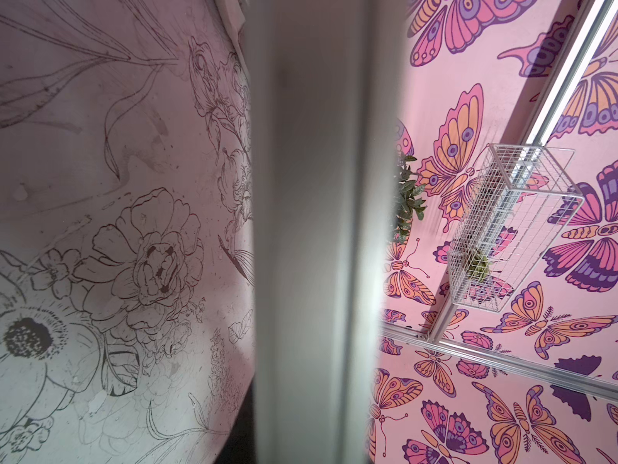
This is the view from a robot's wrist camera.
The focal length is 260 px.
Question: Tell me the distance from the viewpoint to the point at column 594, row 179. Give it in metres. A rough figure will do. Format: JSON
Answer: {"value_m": 0.51}

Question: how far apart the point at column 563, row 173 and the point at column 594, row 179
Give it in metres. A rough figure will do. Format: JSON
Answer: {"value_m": 0.05}

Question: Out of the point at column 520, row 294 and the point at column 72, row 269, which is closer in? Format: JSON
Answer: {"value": "point at column 72, row 269"}

